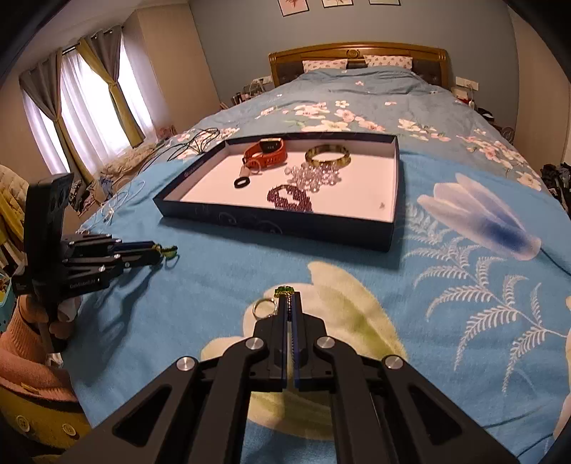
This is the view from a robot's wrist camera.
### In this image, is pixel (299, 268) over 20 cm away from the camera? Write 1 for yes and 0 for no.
0

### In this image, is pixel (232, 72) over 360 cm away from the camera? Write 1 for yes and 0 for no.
0

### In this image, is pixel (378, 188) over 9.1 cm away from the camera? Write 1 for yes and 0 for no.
1

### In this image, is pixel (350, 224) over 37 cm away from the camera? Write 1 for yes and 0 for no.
0

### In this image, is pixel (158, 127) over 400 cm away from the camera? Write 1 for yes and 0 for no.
0

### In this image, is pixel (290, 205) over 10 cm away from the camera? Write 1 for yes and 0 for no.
1

